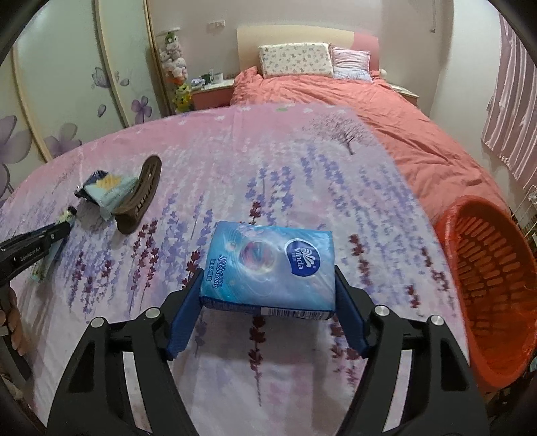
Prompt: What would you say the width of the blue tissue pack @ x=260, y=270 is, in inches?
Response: ~2.6 in

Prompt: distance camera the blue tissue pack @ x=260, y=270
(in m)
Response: ~0.104 m

